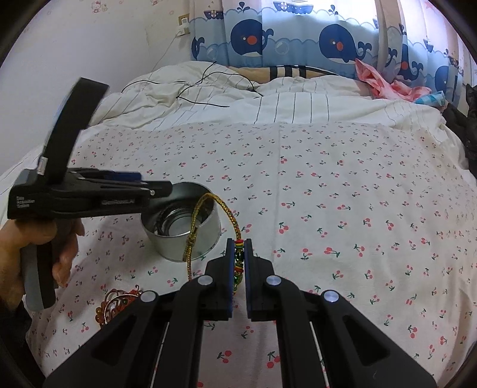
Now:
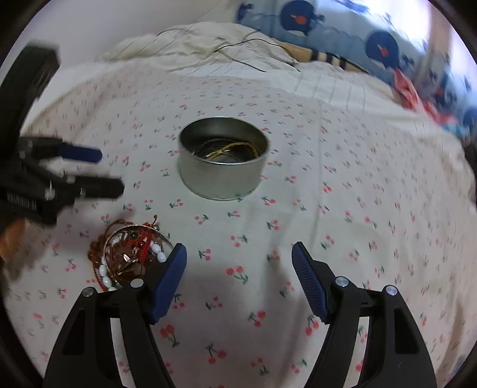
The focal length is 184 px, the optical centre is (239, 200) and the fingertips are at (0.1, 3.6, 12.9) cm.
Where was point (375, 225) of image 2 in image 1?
[337, 253]
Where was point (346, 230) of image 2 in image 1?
[303, 268]
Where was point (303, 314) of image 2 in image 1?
[264, 351]
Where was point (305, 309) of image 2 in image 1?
[264, 347]
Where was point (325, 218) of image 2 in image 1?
[279, 261]
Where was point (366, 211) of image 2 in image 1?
[327, 241]
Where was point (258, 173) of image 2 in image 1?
[217, 228]
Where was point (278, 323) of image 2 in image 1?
[242, 359]
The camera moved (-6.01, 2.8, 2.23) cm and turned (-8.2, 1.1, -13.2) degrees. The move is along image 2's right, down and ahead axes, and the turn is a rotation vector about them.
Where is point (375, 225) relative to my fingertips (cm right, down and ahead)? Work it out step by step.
In image 1: (337, 253)
Lens distortion: too large to triangulate
Depth ≈ 16.3 cm
Right of the camera ≈ 15.3 cm
Down from the camera ≈ 2.8 cm
Offset = (right, down, depth) − fingertips = (15.3, 2.8, 16.3) − (0.1, 3.6, 12.9) = (15.2, -0.8, 3.4) cm
Between the fingers? no
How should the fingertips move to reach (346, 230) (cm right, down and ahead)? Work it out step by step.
In image 1: (303, 268)
Lens distortion: too large to triangulate
Depth ≈ 16.1 cm
Right of the camera ≈ 10.8 cm
Down from the camera ≈ 3.0 cm
Offset = (right, down, depth) − fingertips = (10.8, 3.0, 16.1) − (0.1, 3.6, 12.9) = (10.7, -0.6, 3.2) cm
Between the fingers? no
